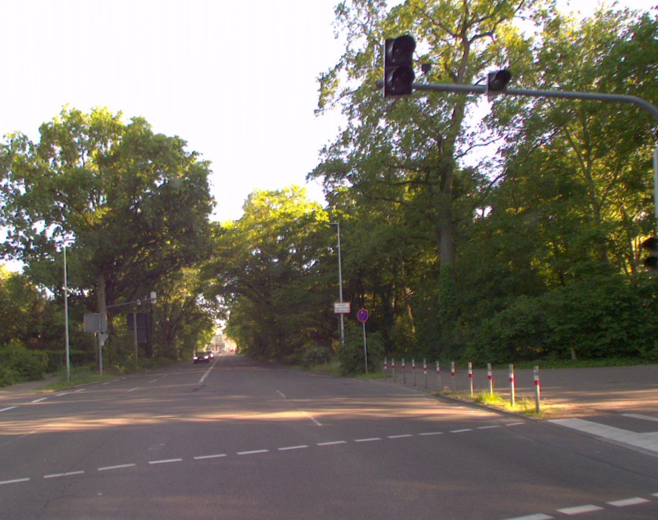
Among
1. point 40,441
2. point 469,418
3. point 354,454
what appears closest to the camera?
point 354,454

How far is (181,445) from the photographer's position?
8191mm

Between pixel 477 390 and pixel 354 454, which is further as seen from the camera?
pixel 477 390

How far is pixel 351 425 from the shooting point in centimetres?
1041

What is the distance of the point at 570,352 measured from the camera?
26800 millimetres

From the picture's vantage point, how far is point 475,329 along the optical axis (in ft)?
96.0

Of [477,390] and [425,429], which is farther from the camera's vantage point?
[477,390]

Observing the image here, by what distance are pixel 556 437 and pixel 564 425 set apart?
1191mm

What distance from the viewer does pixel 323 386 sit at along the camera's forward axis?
2038 cm

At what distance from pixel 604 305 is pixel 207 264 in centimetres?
3847

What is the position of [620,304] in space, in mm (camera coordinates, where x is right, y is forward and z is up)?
(11986, 25783, -2119)

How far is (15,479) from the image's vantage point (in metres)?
5.92

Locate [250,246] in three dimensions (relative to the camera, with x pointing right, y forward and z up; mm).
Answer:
(-7897, 51961, 1274)

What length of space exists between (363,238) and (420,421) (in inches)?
972

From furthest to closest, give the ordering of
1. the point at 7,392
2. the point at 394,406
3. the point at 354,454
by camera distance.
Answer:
the point at 7,392 → the point at 394,406 → the point at 354,454

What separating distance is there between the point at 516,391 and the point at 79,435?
1211 cm

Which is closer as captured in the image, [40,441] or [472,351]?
[40,441]

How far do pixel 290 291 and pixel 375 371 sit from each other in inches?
651

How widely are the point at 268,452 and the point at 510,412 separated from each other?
21.6ft

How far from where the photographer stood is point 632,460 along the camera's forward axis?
7583 mm

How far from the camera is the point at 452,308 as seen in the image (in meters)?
33.0

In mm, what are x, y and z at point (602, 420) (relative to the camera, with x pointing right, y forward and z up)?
(4873, 10646, -2987)

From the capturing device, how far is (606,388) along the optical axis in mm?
16039
